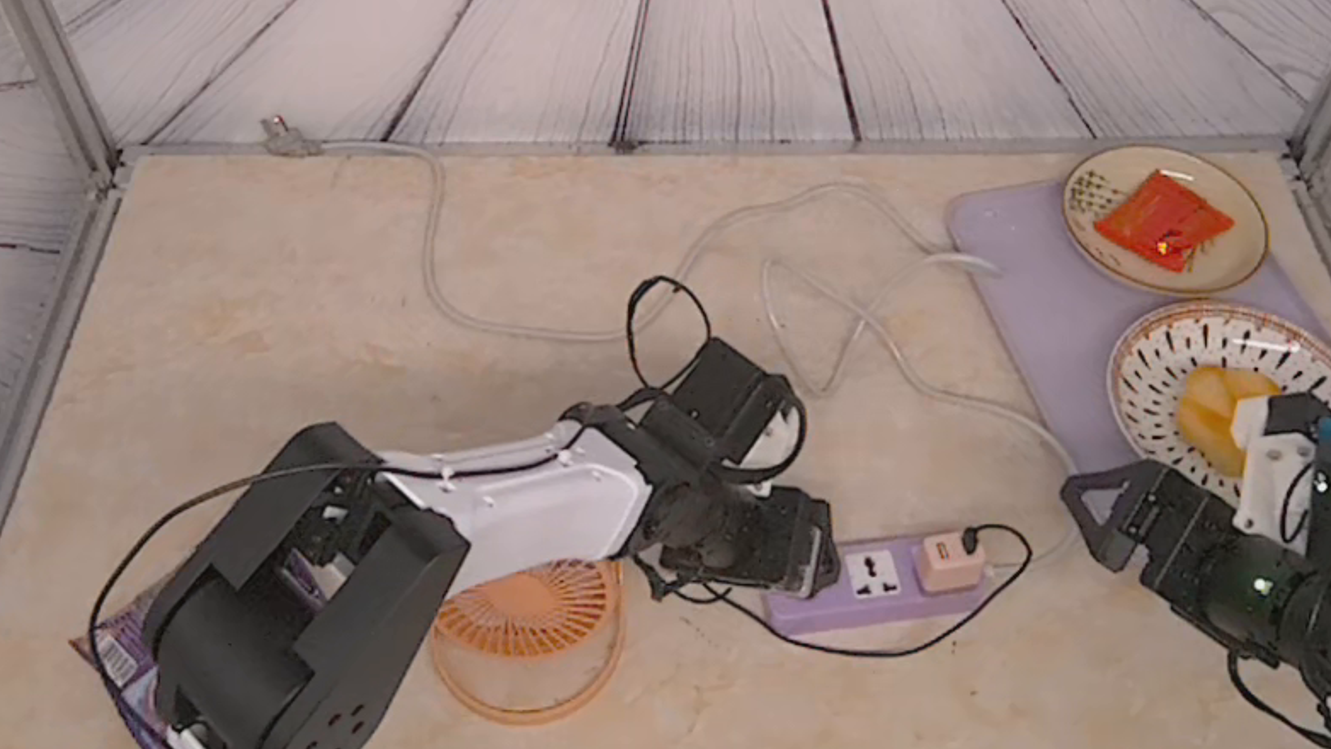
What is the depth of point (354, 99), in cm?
123.5
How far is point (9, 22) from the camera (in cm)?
111.8
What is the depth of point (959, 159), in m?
1.246
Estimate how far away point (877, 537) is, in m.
0.969
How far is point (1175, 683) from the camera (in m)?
0.898
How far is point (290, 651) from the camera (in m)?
0.515
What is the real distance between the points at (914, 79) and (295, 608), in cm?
84.5
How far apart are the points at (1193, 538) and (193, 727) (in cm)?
52.4
